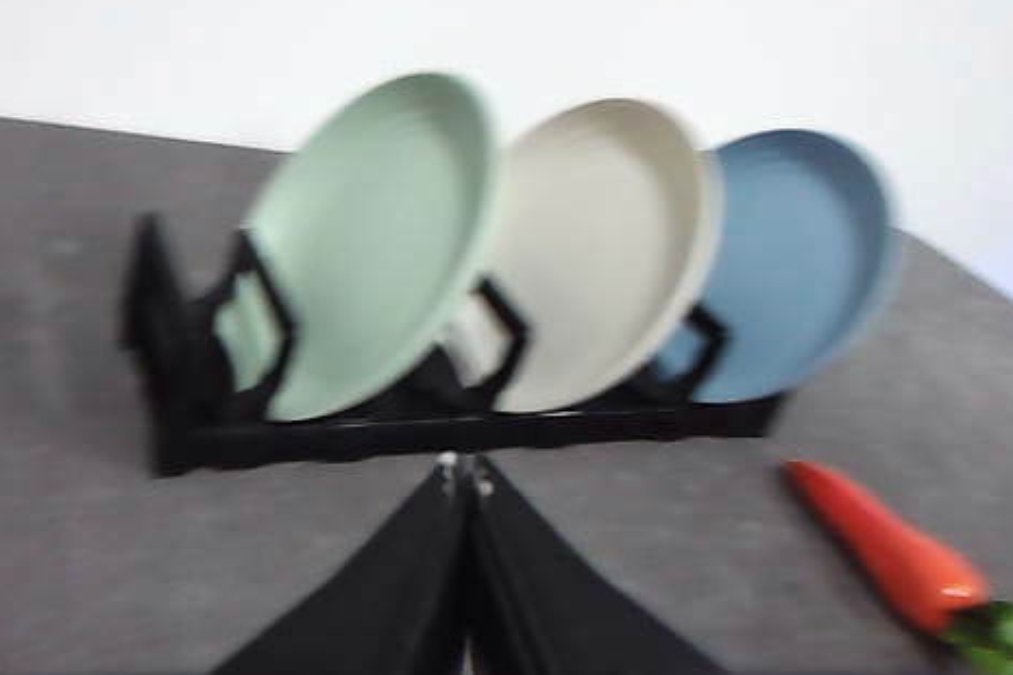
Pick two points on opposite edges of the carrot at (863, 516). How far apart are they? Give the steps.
Physical span ≈ 12.0 cm
Opposite edges: (809, 462), (957, 610)
Span in pixels = √((957 - 809)² + (610 - 462)²) = 209 px
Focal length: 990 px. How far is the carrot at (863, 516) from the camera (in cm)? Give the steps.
Depth = focal length · physical span / span in pixels = 990 · 12.0 / 209 = 56.8 cm
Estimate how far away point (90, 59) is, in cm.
74.4
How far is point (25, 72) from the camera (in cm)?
73.1
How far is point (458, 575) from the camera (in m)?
0.111
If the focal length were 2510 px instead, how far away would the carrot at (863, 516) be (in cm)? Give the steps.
Depth = focal length · physical span / span in pixels = 2510 · 12.0 / 209 = 144.1 cm
